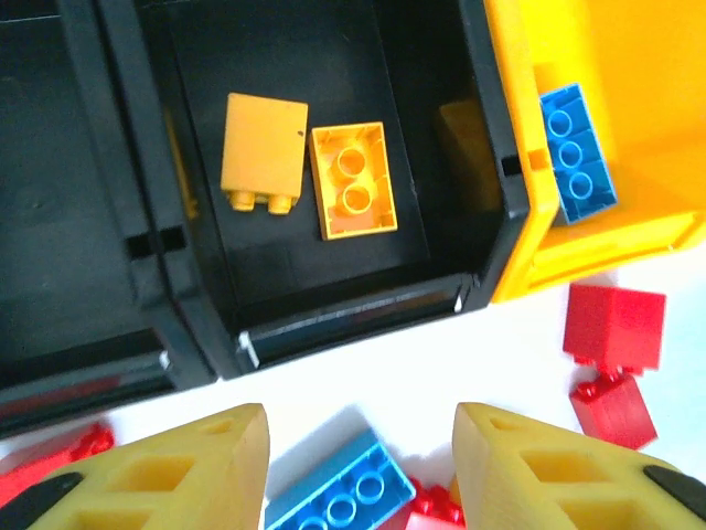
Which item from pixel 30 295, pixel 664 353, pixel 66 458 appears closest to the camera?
pixel 66 458

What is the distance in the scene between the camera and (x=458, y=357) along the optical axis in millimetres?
228

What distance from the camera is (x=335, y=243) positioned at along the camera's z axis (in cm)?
21.2

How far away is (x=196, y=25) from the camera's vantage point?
0.20 m

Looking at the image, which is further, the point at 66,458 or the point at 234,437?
the point at 66,458

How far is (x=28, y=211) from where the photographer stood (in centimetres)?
18.6

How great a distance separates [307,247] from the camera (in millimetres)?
209

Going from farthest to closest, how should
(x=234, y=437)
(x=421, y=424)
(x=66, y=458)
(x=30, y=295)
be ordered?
(x=421, y=424), (x=30, y=295), (x=66, y=458), (x=234, y=437)

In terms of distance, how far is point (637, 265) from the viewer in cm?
24.8

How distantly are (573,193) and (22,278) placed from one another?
0.26 m

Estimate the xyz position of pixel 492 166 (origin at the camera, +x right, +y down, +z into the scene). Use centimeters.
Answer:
(4.8, -3.4, 14.9)

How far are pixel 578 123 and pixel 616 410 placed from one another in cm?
15.2

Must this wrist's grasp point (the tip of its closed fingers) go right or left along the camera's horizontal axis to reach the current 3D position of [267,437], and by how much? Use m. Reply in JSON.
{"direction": "left", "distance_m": 0.021}

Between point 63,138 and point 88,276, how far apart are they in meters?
0.06

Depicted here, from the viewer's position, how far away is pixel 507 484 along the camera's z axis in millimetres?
62

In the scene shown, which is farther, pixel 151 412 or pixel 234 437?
pixel 151 412

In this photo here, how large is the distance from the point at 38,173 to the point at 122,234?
0.10 meters

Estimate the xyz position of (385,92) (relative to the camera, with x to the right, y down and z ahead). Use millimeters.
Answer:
(16, -86, 215)

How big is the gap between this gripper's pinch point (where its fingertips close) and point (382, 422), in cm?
13.5

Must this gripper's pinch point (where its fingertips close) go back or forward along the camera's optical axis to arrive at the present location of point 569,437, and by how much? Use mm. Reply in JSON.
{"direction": "back", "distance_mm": 21}

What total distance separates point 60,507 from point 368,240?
170 mm

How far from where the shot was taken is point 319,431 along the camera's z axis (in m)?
0.21

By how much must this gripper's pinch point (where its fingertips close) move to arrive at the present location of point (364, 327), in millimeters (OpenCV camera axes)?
(3, -9, 89)

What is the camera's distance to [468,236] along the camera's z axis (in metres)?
0.18

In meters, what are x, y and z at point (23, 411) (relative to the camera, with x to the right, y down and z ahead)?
(-0.121, 0.054, 0.157)

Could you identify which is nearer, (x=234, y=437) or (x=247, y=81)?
(x=234, y=437)

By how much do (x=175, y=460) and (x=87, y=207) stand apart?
6.24 inches
